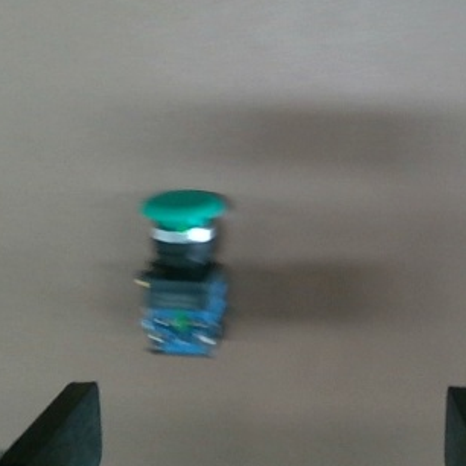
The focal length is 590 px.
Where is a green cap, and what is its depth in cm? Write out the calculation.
Pixel: (180, 210)
Edges: (142, 210), (224, 210)
Size in the image = 224 − 142 = 82 px
Real size ≈ 3.9 cm
Depth = focal length × real size / size in the image = 590 × 3.9 / 82 = 28.1 cm
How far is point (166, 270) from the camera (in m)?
0.291
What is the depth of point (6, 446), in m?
0.336
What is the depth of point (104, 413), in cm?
33.2
